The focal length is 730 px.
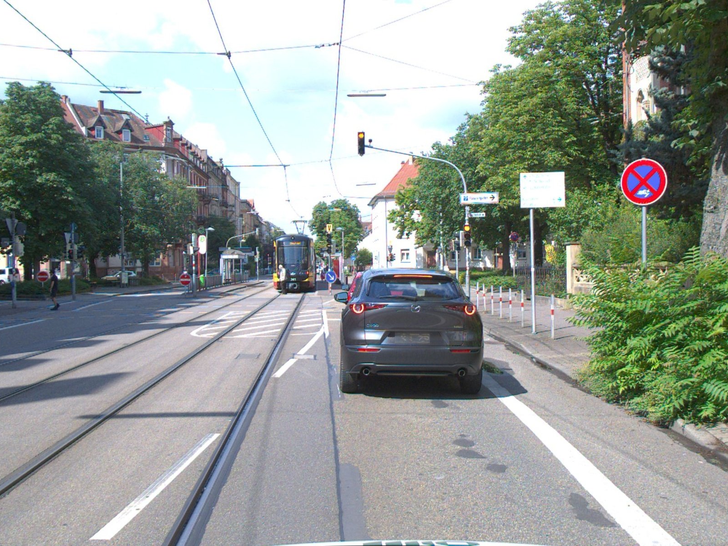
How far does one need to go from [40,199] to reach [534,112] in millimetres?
32161

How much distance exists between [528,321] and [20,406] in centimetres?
1372

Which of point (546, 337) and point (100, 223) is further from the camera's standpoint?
point (100, 223)

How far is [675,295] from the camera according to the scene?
8213 mm

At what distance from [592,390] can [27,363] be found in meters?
9.35

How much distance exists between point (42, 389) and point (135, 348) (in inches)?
193

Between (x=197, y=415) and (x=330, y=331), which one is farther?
(x=330, y=331)

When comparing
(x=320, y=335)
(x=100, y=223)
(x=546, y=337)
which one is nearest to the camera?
(x=546, y=337)

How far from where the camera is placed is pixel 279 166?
31.7 meters

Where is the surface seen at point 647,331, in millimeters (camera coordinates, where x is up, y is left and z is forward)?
(-637, -3231, 8303)

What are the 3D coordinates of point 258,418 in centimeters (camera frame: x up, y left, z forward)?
(-141, 107, 753)

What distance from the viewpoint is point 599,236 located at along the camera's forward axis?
828 inches

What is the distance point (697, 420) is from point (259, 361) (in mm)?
6971

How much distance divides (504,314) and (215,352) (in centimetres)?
1134

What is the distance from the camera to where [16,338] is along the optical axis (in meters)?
18.7

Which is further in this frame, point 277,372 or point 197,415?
point 277,372

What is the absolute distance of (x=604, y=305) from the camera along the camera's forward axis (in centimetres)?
905

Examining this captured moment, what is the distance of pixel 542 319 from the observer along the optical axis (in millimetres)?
20103

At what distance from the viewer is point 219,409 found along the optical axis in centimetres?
807

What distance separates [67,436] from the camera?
691 cm

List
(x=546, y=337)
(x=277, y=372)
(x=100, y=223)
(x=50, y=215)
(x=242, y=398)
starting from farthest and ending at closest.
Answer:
(x=100, y=223)
(x=50, y=215)
(x=546, y=337)
(x=277, y=372)
(x=242, y=398)

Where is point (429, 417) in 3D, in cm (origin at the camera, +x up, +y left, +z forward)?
(-145, -69, 773)

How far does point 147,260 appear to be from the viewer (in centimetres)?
7533
